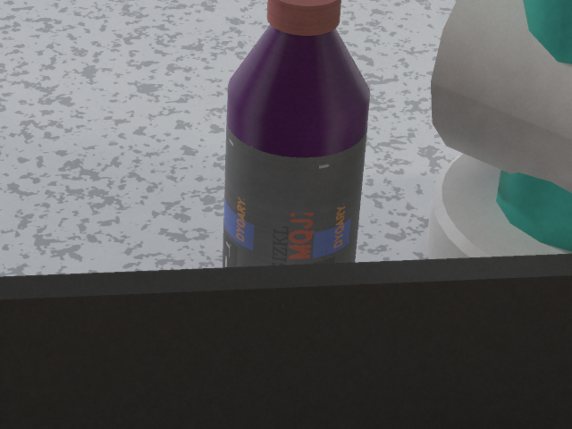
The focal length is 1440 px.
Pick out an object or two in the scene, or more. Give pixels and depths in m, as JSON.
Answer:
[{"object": "bottle", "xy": [295, 143], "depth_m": 0.589}]

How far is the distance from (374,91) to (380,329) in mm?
442

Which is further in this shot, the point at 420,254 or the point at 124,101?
the point at 124,101

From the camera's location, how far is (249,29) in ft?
2.91

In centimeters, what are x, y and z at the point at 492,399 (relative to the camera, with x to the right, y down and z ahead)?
(6.0, 5.4, 41.9)

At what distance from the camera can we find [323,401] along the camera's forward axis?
1.349ft

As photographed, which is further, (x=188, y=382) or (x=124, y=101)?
(x=124, y=101)

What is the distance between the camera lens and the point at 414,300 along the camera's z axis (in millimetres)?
395

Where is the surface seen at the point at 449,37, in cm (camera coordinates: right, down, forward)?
(7.0, -7.6, 62.2)

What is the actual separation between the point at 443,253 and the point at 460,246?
0.02 metres

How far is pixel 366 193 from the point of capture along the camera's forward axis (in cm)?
73.9

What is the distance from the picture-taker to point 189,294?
383 millimetres

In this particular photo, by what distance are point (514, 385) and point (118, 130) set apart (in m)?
0.41

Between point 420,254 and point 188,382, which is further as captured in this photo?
point 420,254

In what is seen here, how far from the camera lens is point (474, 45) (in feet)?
2.02

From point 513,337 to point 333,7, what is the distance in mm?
212

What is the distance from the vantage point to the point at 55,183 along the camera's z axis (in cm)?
73.3

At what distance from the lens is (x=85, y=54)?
2.786 ft
